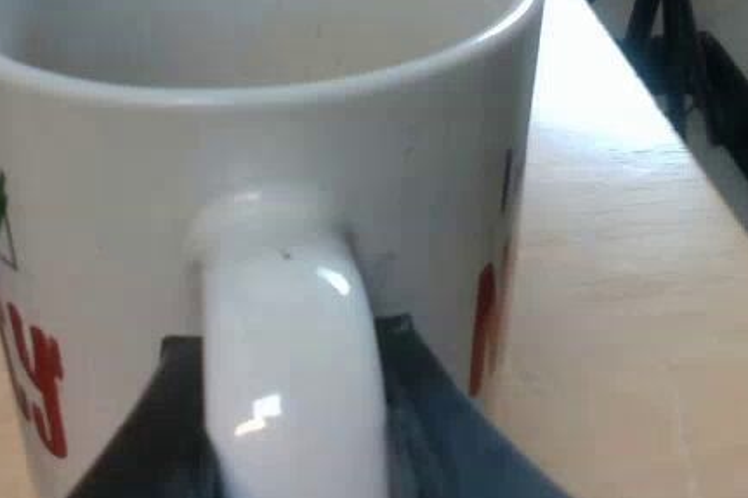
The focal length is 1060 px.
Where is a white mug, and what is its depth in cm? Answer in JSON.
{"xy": [236, 101], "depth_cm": 11.4}
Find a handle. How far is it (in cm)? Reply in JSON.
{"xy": [294, 399], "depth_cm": 9.0}
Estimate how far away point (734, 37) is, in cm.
153.0
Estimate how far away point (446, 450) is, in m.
0.082
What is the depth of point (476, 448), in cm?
8.2
